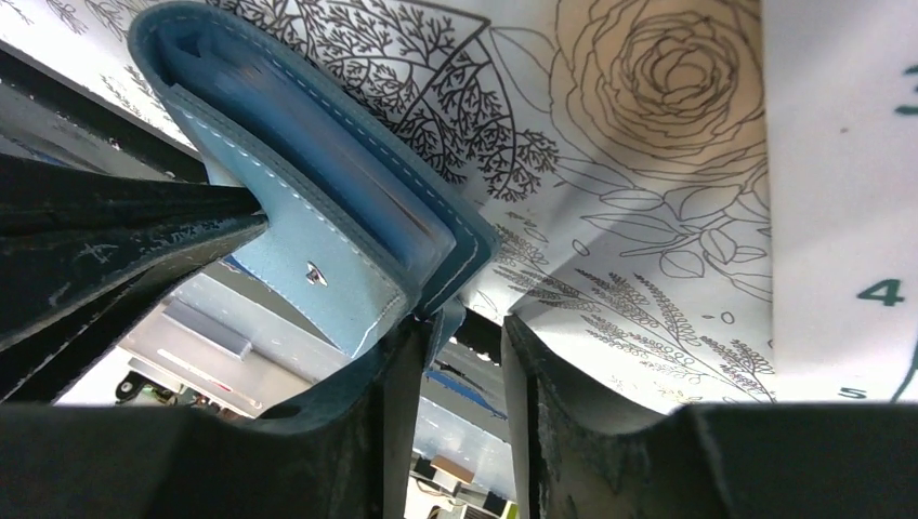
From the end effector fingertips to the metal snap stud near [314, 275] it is 5 centimeters.
